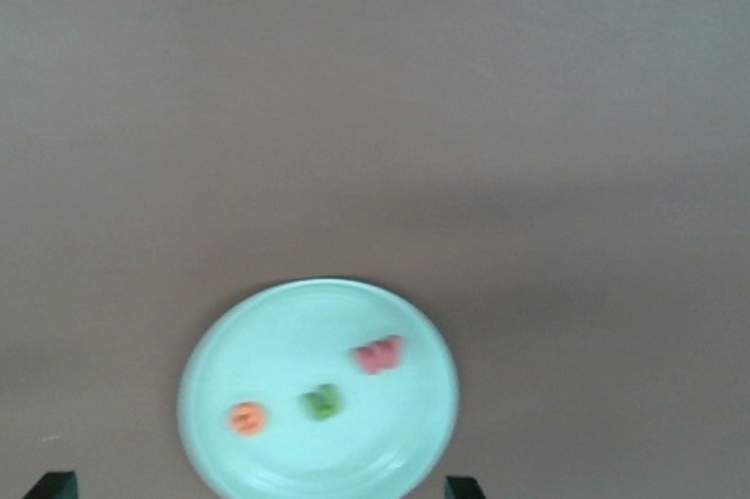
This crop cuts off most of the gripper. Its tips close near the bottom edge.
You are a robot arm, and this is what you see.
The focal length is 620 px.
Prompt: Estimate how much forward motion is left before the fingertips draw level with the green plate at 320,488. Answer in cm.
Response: 30.9 centimetres

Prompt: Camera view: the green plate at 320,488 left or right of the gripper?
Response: Right

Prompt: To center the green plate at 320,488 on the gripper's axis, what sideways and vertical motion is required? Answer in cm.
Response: 2.4 centimetres to the right; 15.4 centimetres down

